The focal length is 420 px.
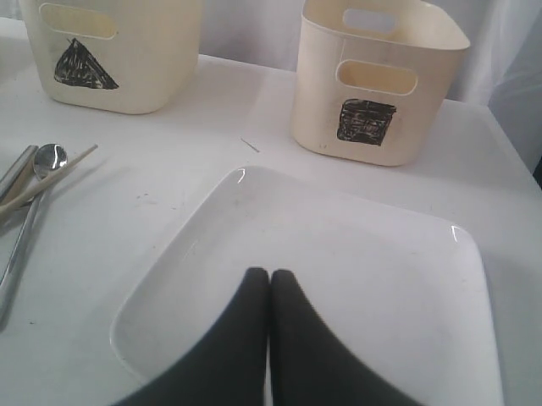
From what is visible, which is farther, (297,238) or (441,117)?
(441,117)

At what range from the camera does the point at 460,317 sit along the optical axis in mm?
325

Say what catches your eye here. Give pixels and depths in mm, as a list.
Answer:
- white plate (356, 255): 370 mm
- square bin (373, 85): 454 mm
- triangle bin (119, 51): 475 mm

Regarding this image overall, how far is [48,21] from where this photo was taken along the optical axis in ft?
1.529

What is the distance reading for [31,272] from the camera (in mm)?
322

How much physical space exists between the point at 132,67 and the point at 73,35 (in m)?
0.068

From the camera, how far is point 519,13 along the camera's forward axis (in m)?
0.661

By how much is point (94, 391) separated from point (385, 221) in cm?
28.1

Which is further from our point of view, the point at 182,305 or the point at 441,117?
the point at 441,117

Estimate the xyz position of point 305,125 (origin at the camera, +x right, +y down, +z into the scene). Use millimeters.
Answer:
(42, -71, 494)

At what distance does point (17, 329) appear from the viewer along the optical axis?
0.925 feet

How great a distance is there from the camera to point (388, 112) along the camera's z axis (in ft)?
1.465

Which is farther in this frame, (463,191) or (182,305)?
(463,191)

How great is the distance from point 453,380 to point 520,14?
61.2 cm

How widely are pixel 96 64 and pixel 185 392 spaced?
1.628 feet

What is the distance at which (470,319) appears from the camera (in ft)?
1.063

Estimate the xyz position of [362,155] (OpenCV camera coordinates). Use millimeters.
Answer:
(109, -35, 493)

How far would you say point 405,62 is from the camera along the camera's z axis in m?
0.406
